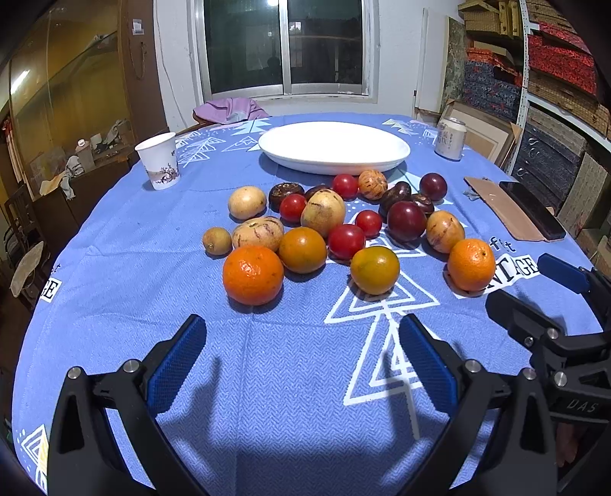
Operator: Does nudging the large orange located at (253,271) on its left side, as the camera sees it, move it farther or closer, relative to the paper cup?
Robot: farther
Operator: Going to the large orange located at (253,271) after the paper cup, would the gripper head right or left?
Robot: right
